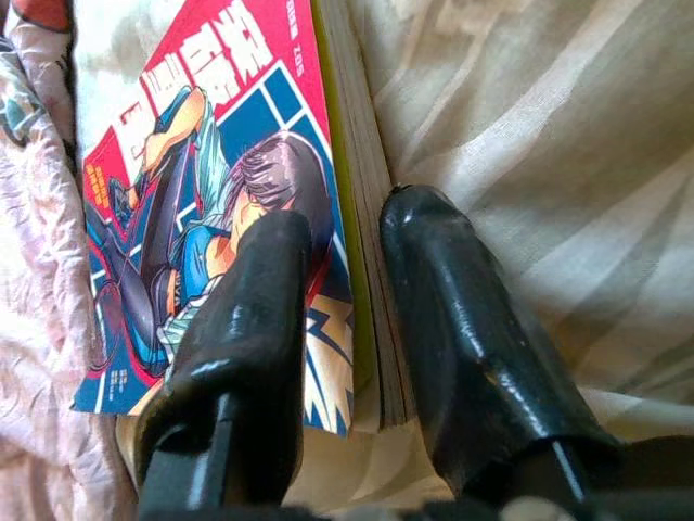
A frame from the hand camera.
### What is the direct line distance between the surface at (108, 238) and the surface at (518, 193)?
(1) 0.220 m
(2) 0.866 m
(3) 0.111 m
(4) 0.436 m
(1)

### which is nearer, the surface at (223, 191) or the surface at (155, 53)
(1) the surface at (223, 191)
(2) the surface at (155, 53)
(1)

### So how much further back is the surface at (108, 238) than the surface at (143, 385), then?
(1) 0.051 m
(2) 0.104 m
(1)

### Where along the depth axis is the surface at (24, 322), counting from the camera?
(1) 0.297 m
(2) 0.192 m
(1)

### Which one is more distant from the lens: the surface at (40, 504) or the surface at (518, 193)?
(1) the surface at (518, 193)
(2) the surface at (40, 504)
(2)

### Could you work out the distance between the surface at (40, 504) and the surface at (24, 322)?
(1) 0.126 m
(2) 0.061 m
(1)

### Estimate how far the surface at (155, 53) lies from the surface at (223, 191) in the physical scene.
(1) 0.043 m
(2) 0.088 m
(2)

